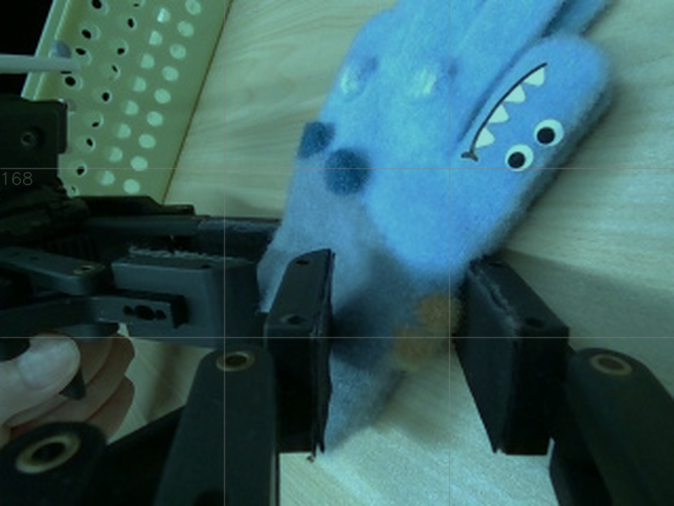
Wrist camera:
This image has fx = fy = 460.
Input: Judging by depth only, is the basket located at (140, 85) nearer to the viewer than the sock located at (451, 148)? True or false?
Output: false
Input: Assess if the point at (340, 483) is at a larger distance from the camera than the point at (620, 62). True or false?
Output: true
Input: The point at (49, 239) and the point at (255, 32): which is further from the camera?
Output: the point at (255, 32)
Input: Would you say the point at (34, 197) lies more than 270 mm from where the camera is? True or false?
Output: false
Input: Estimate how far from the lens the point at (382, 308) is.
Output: about 113 mm
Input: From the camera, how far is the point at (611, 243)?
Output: about 90 mm
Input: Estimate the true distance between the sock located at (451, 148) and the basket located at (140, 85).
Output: about 238 mm
